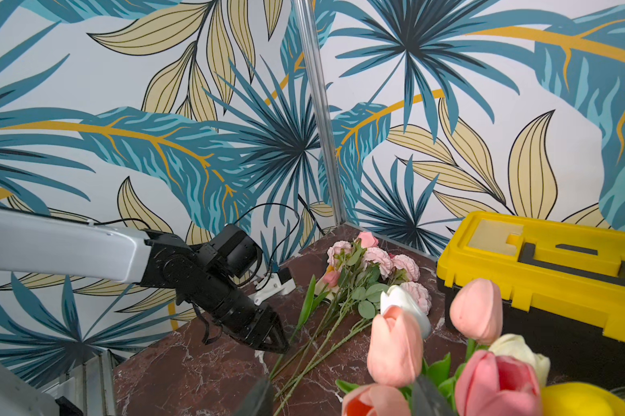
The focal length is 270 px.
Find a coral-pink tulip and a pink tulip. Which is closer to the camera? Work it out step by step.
Coral-pink tulip: at (394, 358), depth ≈ 16.2 cm
Pink tulip: at (496, 387), depth ≈ 12.1 cm
Comparison: 12.1 < 16.2
Closer: pink tulip
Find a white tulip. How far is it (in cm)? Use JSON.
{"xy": [510, 345], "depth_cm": 16.3}
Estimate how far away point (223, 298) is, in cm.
42.7
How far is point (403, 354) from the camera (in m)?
0.162
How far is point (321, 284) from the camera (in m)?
0.684
